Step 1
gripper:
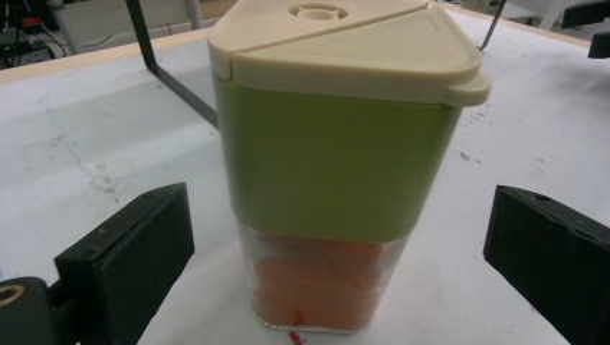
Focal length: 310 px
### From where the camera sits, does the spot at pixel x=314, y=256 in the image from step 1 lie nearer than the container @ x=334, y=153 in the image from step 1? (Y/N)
N.

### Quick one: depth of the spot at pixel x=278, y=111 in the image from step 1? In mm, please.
The depth is 65 millimetres.

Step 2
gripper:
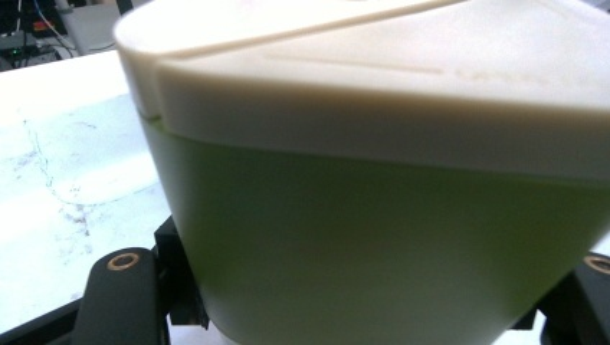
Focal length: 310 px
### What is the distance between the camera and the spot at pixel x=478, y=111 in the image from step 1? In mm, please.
297 millimetres or so.

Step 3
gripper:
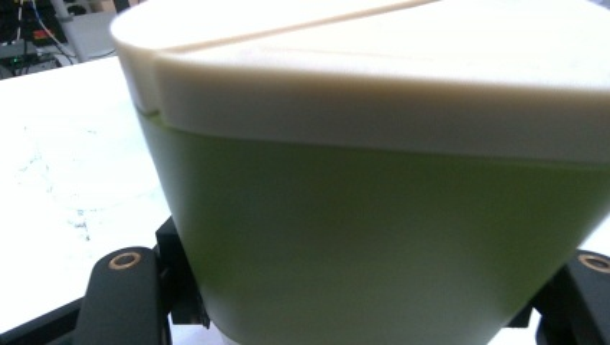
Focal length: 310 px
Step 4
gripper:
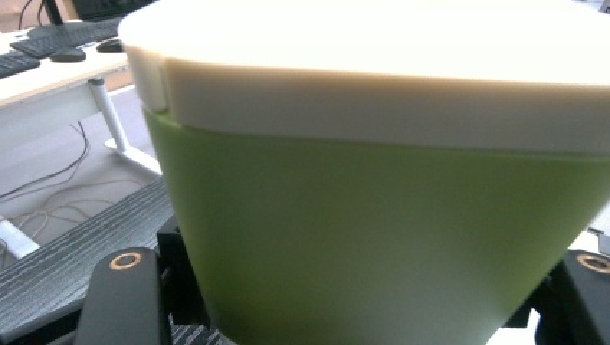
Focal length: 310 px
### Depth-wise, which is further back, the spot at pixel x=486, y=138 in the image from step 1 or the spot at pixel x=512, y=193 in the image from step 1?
The more distant is the spot at pixel x=486, y=138 in the image from step 1.

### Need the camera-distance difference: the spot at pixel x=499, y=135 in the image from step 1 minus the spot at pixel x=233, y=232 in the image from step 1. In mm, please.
I'd say 87 millimetres.

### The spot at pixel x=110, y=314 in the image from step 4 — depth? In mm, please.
About 60 millimetres.

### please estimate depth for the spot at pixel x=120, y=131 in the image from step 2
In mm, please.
Depth: 232 millimetres.

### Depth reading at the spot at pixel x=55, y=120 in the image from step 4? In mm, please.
The camera is 1282 millimetres from the spot at pixel x=55, y=120 in the image from step 4.

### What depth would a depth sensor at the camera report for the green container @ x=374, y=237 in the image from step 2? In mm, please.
Around 45 millimetres.

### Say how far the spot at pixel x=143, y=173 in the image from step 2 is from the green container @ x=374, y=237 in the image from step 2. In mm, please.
roughly 192 millimetres

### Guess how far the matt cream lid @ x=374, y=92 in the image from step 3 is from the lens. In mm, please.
I'd estimate 39 millimetres.

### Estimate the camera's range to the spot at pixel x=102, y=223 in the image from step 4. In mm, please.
It's about 445 millimetres away.

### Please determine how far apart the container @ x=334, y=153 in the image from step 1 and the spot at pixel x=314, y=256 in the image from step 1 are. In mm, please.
Somewhere around 44 millimetres.

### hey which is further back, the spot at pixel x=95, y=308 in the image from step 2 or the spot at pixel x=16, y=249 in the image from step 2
I'd go with the spot at pixel x=16, y=249 in the image from step 2.

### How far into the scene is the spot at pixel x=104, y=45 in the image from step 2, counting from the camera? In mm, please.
Approximately 1406 millimetres.

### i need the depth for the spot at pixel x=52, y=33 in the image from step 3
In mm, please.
Roughly 2048 millimetres from the viewpoint.

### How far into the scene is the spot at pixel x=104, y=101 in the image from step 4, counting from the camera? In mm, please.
1378 millimetres or so.

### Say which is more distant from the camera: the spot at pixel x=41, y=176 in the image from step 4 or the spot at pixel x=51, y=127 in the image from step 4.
That's the spot at pixel x=41, y=176 in the image from step 4.

